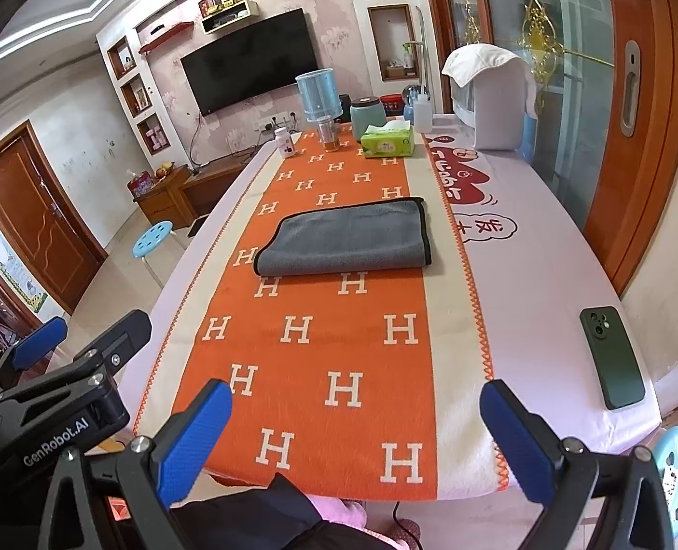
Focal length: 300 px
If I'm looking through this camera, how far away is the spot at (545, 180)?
It's 70.9 cm away.
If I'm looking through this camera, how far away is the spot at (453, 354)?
It's 33.3 cm away.
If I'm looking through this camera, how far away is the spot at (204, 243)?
It's 66.5 cm away.
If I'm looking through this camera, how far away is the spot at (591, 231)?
It's 41.2 cm away.
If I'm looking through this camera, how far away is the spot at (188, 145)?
It's 239.9 cm away.
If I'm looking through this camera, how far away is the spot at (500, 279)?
It's 39.4 cm away.
